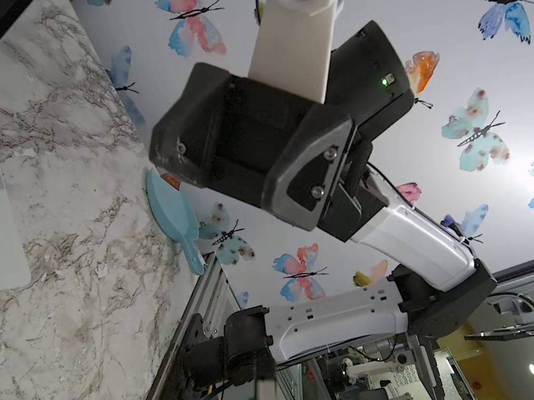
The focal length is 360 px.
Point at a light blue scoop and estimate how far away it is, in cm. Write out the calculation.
Location: (174, 215)
Endpoints: (150, 170), (204, 269)
Apparent size = √((204 - 150)² + (269 - 170)²) = 113 px
Physical size ≈ 20.2 cm
Distance = focal length × physical size / apparent size = 360 × 20.2 / 113 = 64.4 cm
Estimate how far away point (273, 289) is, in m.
0.87
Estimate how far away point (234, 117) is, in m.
0.19
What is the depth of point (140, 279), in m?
0.54
